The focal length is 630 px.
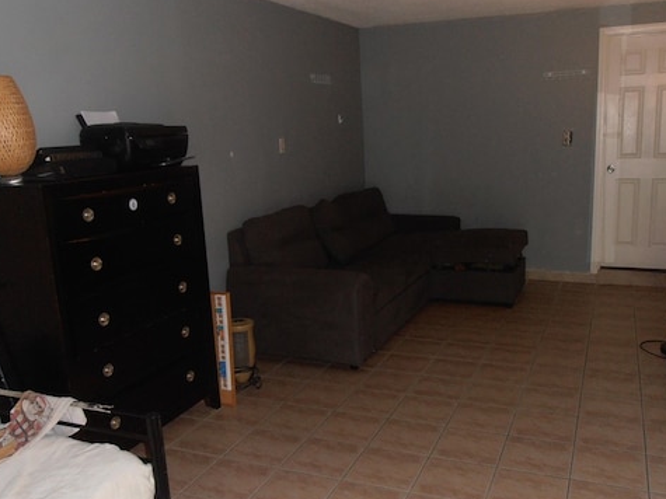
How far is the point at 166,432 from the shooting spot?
3.19 meters

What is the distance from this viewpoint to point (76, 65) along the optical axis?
9.89 ft

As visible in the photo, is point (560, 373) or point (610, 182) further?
point (610, 182)

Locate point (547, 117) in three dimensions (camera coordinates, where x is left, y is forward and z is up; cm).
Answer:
(-191, 554, 118)

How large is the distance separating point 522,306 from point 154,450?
3648 mm

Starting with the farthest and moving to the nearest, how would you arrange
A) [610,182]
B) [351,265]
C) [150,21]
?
[610,182] > [351,265] > [150,21]

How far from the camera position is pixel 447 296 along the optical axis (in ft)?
16.8

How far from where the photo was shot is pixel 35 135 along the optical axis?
2.61 metres

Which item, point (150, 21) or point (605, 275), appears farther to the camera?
point (605, 275)

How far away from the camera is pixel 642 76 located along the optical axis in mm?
5325

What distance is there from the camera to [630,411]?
3152 mm

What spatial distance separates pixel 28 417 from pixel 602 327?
3.74m

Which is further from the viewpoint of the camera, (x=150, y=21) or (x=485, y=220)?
(x=485, y=220)

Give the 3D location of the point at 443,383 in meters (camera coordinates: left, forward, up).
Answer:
(-0.65, 3.62, -0.78)

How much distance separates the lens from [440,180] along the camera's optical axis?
6060mm

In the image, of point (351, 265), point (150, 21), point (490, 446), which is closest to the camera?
point (490, 446)

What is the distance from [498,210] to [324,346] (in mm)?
2763

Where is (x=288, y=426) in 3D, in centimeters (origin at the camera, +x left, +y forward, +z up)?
(23, 320, -90)

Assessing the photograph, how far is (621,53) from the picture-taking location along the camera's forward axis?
17.5 feet

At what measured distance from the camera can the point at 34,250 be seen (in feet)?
7.94

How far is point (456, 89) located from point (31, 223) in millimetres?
4352

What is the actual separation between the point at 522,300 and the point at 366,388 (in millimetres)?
2109

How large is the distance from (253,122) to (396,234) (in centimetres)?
186
